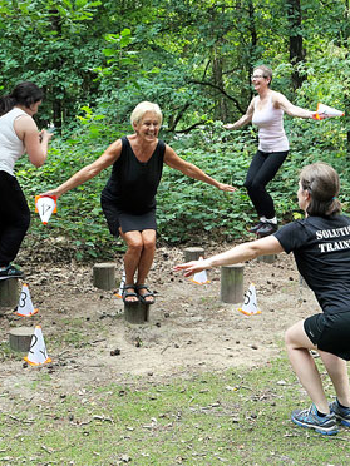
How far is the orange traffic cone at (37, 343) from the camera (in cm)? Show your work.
Opposite edges: (35, 326), (46, 364)
True span ≈ 28.9 cm
Apparent span = √((46 - 35)² + (364 - 326)²) = 40 px
Focal length ≈ 670 px
Depth = focal length · true span / apparent span = 670 · 28.9 / 40 = 484.1 cm
